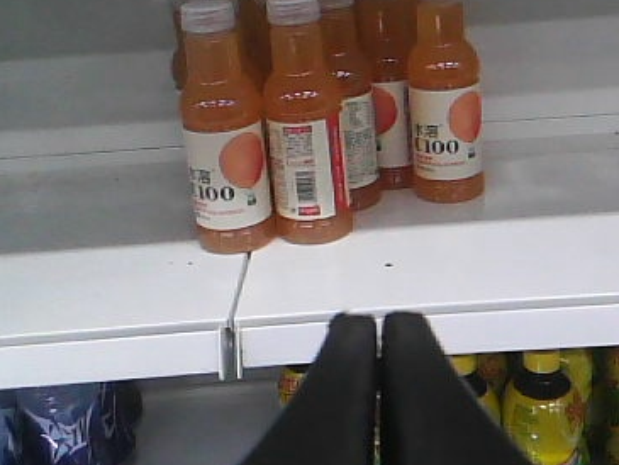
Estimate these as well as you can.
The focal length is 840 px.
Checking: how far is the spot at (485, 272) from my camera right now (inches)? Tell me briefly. In camera coordinates, the spot at (485, 272) has a depth of 24.3in.
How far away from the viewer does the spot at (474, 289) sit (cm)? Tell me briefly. The spot at (474, 289) appears at a camera distance of 59.6cm.
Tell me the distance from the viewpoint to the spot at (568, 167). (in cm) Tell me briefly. From where the picture was taken, the spot at (568, 167) is about 78.5cm away.
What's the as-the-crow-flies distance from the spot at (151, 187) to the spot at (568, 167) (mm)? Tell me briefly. Measured point to point, the spot at (151, 187) and the spot at (568, 167) are 405mm apart.
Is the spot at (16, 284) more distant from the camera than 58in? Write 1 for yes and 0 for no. 0
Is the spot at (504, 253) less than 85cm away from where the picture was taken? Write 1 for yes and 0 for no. 1
